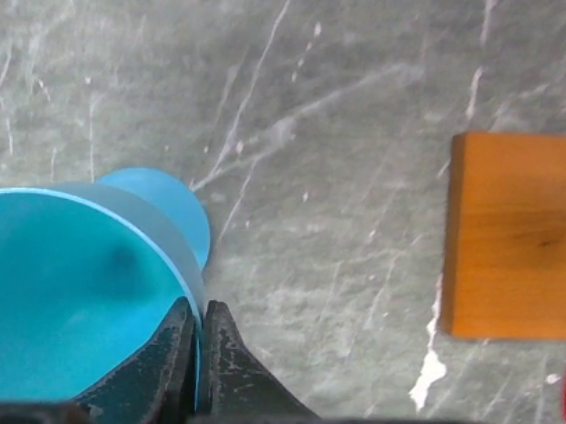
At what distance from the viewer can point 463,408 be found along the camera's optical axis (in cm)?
34.9

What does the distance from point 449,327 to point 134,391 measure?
27.8 centimetres

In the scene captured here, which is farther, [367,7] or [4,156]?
[367,7]

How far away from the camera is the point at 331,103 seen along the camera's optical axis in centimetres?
33.1

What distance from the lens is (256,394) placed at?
8.5 centimetres

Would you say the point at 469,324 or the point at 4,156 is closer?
the point at 4,156

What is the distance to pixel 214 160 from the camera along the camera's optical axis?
32.1cm

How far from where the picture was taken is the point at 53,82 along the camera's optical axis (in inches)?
12.03

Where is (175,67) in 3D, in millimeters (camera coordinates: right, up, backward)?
(-63, 84, -316)

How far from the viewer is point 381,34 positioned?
1.100ft

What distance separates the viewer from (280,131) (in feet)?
1.073

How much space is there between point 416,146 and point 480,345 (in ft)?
0.429

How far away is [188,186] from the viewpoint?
31.9cm

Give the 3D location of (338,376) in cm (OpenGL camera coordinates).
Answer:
(3.4, -10.2, -33.6)

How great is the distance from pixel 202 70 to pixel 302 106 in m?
0.062

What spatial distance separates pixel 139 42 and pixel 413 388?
0.267m

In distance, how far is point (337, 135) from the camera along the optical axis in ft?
1.090

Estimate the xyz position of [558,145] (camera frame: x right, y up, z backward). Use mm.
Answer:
(158, 38, -334)

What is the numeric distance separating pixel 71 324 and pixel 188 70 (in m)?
0.173

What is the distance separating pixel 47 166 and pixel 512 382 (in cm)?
31.6
